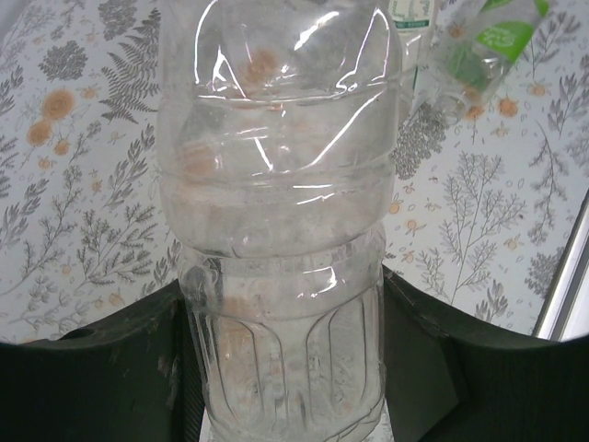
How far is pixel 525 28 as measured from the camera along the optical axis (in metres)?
0.333

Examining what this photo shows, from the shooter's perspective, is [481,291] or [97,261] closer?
[481,291]

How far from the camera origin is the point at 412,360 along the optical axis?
89 millimetres

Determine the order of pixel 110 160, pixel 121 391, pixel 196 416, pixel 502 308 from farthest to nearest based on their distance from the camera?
pixel 110 160 → pixel 502 308 → pixel 196 416 → pixel 121 391

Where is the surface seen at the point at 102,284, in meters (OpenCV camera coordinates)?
(-0.201, 0.066, 0.381)

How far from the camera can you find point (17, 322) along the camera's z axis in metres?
0.381

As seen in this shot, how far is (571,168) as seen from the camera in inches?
14.10

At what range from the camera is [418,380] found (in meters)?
0.085

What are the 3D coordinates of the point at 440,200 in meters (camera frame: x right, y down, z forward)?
(0.152, -0.022, 0.365)

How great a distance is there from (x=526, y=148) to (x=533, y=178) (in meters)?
0.032

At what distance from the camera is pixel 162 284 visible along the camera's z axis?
0.375 metres

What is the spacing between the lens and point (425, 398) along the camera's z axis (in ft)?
0.263

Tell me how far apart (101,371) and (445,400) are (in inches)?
2.49

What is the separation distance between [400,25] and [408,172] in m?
0.144

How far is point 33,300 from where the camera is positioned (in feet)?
1.263

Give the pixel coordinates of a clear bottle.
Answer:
[277, 230]

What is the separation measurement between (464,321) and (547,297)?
326mm

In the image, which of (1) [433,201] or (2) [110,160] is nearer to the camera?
(1) [433,201]
